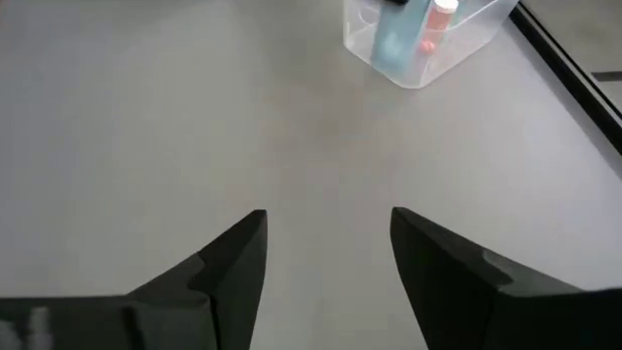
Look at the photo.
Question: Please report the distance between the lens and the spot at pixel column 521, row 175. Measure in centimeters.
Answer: Estimated at 31 centimeters.

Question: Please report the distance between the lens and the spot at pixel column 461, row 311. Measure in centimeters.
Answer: Estimated at 7 centimeters.

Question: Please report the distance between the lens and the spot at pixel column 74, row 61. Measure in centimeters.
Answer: Estimated at 37 centimeters.

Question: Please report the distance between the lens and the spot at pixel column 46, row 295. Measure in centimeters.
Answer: Estimated at 23 centimeters.

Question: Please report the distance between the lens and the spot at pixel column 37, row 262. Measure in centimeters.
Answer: Estimated at 25 centimeters.

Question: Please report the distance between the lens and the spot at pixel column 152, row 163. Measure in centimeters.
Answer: Estimated at 30 centimeters.

